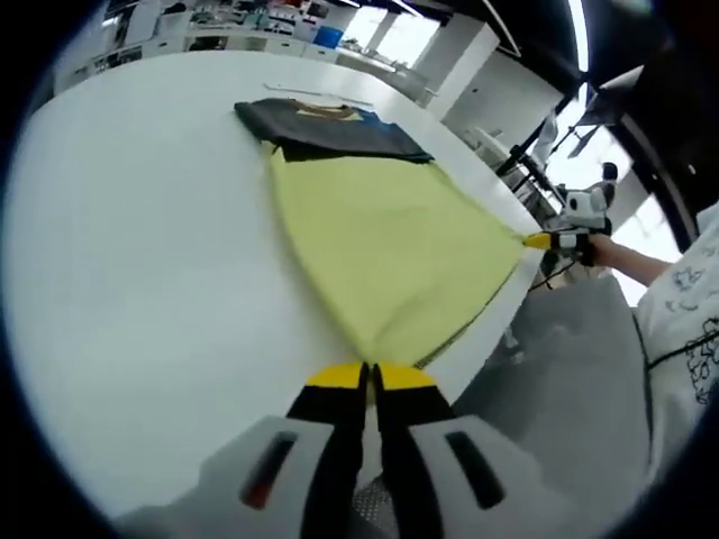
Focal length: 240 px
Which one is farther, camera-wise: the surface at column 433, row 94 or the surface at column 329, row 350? The surface at column 433, row 94.
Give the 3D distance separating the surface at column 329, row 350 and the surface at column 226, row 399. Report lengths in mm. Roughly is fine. About 77 millimetres.
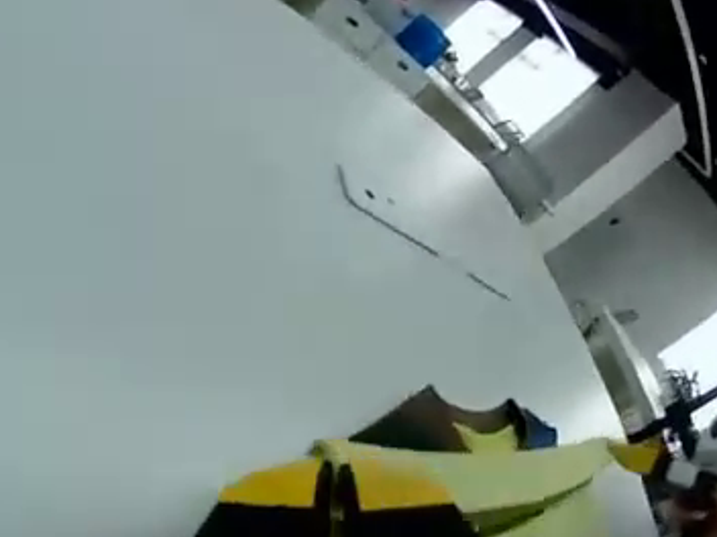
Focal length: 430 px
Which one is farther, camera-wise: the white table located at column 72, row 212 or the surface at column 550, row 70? The surface at column 550, row 70.
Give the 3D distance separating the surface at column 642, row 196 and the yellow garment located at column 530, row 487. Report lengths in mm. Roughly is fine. About 5410 millimetres.
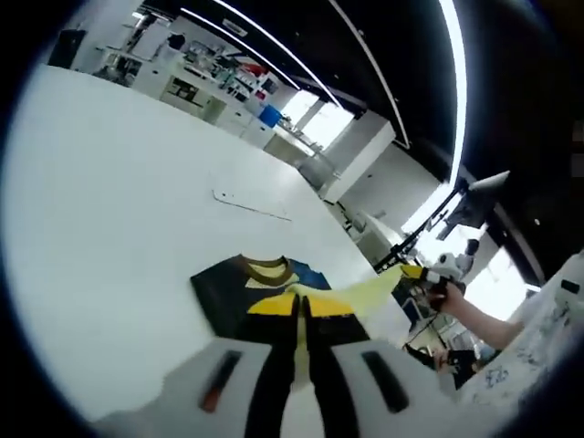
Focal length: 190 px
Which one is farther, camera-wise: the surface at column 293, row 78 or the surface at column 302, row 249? The surface at column 293, row 78.
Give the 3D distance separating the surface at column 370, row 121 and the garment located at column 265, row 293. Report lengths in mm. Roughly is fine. About 4801 millimetres.
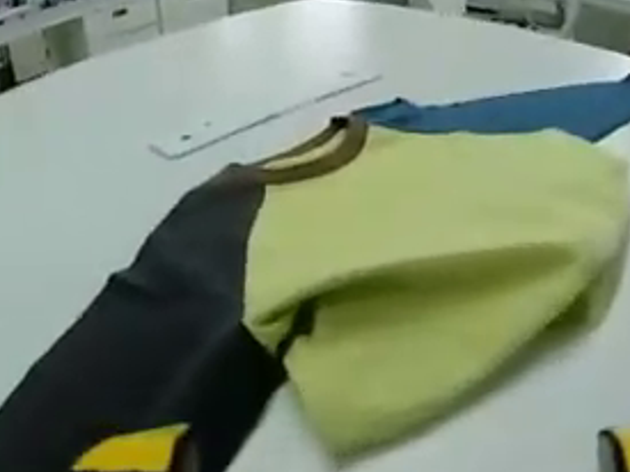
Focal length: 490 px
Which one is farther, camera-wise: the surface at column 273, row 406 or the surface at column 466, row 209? The surface at column 466, row 209.
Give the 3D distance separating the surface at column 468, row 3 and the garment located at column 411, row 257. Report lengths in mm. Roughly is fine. About 5350 millimetres.
